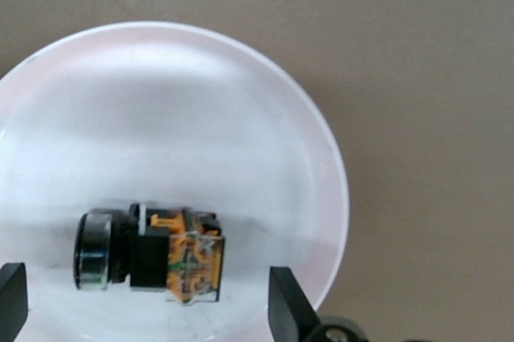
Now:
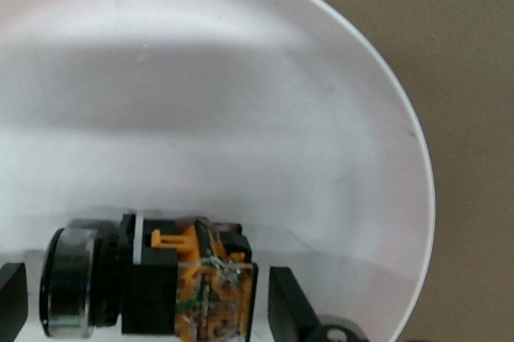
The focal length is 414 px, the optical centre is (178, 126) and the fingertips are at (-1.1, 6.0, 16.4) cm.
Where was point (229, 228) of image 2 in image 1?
[207, 215]
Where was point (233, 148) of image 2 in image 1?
[209, 157]
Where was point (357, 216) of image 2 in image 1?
[298, 207]
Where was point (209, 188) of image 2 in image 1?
[192, 185]
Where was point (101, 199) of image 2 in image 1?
[115, 192]
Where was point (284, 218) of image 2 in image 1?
[246, 208]
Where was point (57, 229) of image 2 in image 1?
[81, 215]
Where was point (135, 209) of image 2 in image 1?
[139, 200]
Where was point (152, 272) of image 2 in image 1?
[152, 243]
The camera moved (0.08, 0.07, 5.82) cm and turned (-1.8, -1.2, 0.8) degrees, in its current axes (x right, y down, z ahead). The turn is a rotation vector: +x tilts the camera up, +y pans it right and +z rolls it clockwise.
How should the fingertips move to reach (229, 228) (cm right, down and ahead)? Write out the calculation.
Match in image 1: (207, 215)
Lens distortion: small
Corrected for the turn = (207, 215) rotated by (1.8, 1.2, -0.8) degrees = (217, 201)
Disparity in y = 201 − 228 = -27 px
Pixels from centre = 201 − 126 = 75 px
Depth = (focal length × move down − pixels from centre × move ahead) / disparity = (414 × 0.07 − 75 × 5.82) / (-27) = (28.98 − 436.5) / (-27) = -407.52 / (-27) = 15.1 cm
Right of the camera = (x − centre x) × depth / focal length = (229 − 178) × 15.1 / 414 = 1.9 cm
Down from the camera = (y − centre y) × depth / focal length = (228 − 126) × 15.1 / 414 = 3.7 cm
Offset = (right, down, depth) − fingertips = (1.9, 3.7, 15.1) − (-1.1, 6.0, 16.4) = (3.0, -2.3, -1.3) cm
Is that point where the fingertips would close? no
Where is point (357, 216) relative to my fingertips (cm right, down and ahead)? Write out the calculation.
Match in image 1: (298, 207)
Lens distortion: small
Corrected for the turn = (298, 207) rotated by (1.8, 1.2, -0.8) degrees = (308, 192)
Disparity in x = 308 − 357 = -49 px
Pixels from centre = 308 − 178 = 130 px
Depth = (focal length × move right − pixels from centre × move ahead) / disparity = (414 × 0.08 − 130 × 5.82) / (-49) = (33.12 − 756.6) / (-49) = -723.48 / (-49) = 14.8 cm
Right of the camera = (x − centre x) × depth / focal length = (357 − 178) × 14.8 / 414 = 6.4 cm
Down from the camera = (y − centre y) × depth / focal length = (216 − 126) × 14.8 / 414 = 3.2 cm
Offset = (right, down, depth) − fingertips = (6.4, 3.2, 14.8) − (-1.1, 6.0, 16.4) = (7.5, -2.8, -1.6) cm
Is that point where the fingertips would close? no
